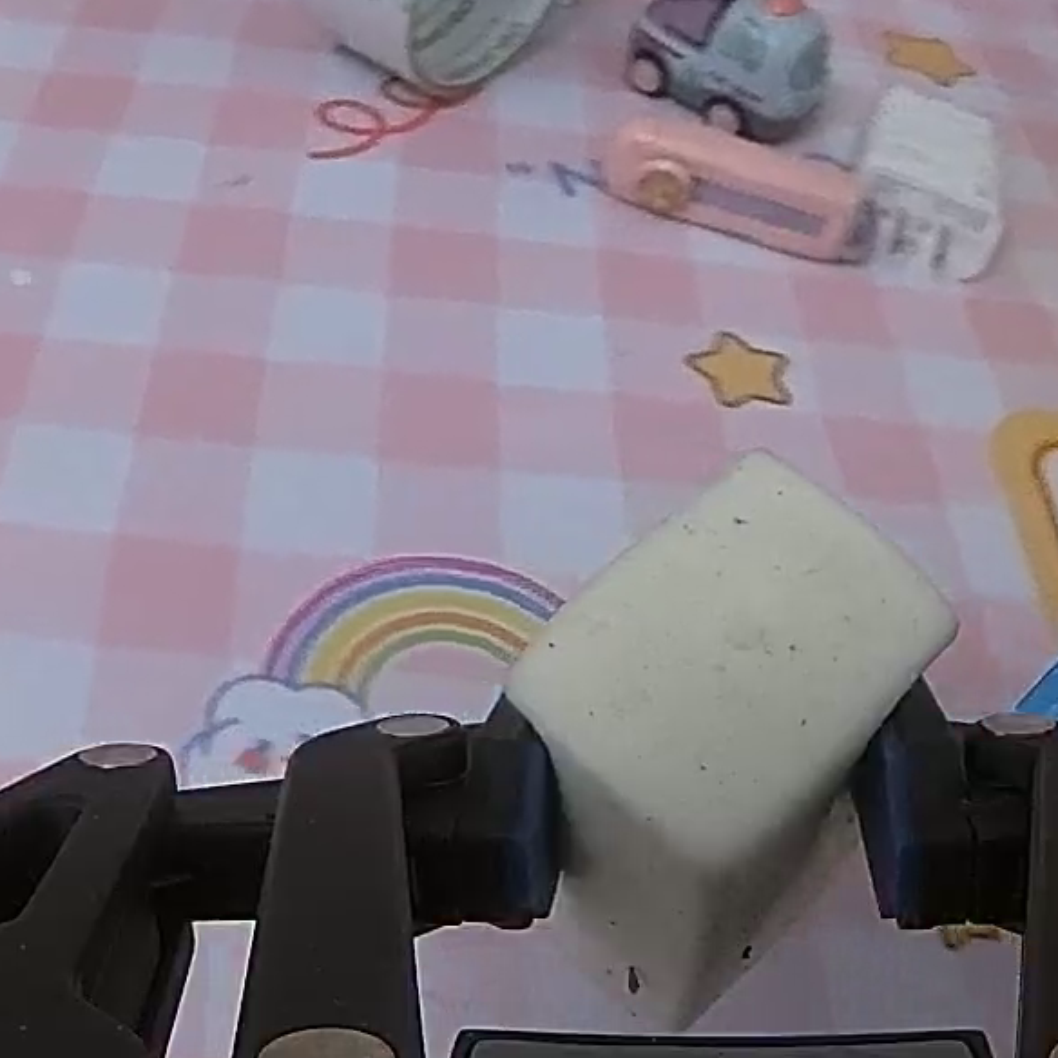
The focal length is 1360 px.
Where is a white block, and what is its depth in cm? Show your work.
Position in the image: (725, 685)
Endpoints: (542, 629), (825, 818)
Apparent size = √((825 - 542)² + (818 - 629)²) = 340 px
Physical size ≈ 3.0 cm
Depth = focal length × physical size / apparent size = 1360 × 3.0 / 340 = 12.0 cm
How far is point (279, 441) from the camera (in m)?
0.28
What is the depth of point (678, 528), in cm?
12.6
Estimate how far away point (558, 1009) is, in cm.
20.2
